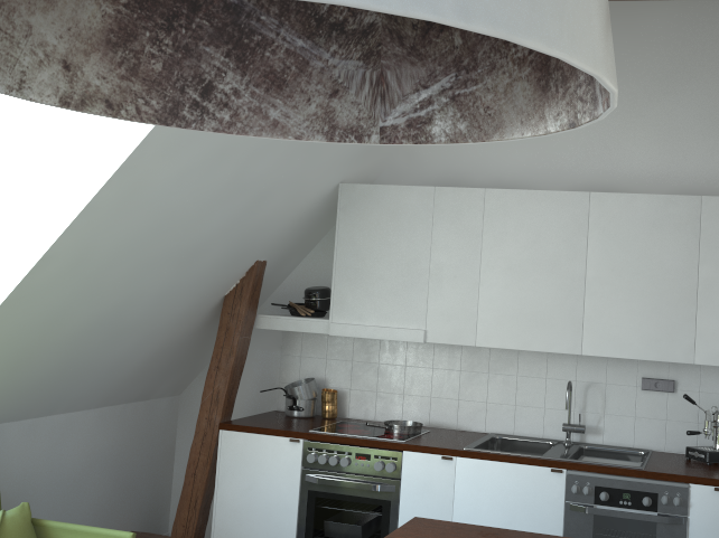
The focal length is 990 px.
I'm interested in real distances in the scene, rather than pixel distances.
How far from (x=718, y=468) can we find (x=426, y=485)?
1.56m

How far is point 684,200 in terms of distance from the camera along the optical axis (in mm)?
5256

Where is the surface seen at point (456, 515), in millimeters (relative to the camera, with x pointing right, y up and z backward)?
(519, -1308, -5341)

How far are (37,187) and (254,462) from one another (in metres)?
2.22

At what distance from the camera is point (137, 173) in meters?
4.27

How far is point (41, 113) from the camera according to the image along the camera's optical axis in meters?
4.27

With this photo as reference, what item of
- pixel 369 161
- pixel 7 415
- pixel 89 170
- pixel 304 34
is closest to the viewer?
pixel 304 34

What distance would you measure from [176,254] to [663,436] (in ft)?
9.63

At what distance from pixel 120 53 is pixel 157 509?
18.9ft

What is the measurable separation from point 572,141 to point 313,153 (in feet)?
5.42

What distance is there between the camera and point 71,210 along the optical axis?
4.20 metres

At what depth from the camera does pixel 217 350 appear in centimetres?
602

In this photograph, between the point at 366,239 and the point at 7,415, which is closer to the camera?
the point at 7,415

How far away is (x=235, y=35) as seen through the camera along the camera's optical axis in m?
1.32

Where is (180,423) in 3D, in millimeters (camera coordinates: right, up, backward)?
(-1182, -1024, -6783)

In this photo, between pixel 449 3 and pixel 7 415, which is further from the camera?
pixel 7 415

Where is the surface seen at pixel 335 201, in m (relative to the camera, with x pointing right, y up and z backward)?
(-0.15, 0.42, -6.15)

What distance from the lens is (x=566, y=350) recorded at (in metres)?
5.45

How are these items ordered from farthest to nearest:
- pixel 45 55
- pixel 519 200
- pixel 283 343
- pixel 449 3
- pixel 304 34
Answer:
pixel 283 343 > pixel 519 200 > pixel 304 34 > pixel 45 55 > pixel 449 3

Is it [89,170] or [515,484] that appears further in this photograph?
[515,484]

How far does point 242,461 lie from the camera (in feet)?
19.0

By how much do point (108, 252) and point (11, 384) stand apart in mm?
878

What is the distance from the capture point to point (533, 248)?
5.53m
